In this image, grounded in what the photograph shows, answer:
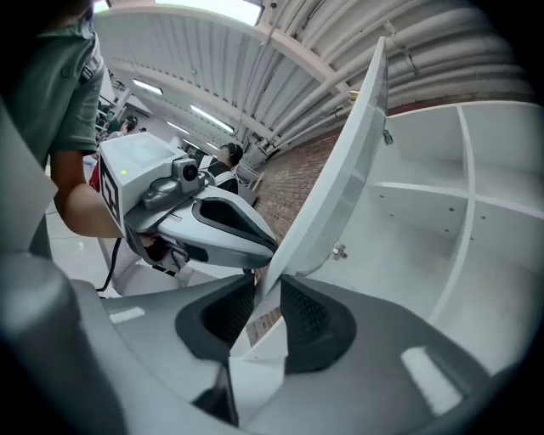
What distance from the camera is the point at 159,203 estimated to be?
0.097m

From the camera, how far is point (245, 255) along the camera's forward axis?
0.329 ft

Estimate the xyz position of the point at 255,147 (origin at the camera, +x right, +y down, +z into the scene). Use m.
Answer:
(-0.417, -1.864, 3.299)

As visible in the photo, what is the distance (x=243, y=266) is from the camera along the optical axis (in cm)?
10.7

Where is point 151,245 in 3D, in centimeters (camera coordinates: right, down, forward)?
(-12.5, 3.2, 10.5)

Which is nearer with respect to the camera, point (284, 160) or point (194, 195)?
point (194, 195)

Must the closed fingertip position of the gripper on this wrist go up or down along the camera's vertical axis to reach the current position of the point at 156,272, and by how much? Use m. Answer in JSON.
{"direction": "down", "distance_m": 0.441}

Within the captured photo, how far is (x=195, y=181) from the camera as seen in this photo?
0.130 meters

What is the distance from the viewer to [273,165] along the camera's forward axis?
2825 mm

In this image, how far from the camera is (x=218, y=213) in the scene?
141 mm

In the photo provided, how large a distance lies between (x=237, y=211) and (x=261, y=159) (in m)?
4.133

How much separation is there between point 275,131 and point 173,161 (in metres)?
2.245

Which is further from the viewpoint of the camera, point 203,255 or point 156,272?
point 156,272

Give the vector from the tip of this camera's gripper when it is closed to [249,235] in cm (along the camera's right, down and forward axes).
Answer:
(-1.2, -3.5, 0.5)

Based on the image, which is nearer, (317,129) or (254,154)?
(317,129)

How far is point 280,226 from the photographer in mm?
1329

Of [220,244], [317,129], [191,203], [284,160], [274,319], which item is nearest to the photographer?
[220,244]

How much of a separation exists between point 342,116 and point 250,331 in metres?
2.244

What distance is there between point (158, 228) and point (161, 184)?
0.044 meters

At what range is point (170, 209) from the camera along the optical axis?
102mm

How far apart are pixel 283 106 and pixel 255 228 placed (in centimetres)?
246.7

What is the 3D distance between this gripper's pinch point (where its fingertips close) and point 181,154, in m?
0.157

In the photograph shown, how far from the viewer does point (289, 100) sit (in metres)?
1.587

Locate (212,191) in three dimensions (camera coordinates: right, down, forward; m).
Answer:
(-0.069, -0.028, 0.146)

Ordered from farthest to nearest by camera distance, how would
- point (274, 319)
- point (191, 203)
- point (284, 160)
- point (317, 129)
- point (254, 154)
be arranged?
point (254, 154) → point (284, 160) → point (317, 129) → point (274, 319) → point (191, 203)

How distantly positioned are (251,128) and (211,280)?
10.145ft

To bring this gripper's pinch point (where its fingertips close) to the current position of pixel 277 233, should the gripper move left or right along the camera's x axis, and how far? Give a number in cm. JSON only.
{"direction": "right", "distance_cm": 7.8}
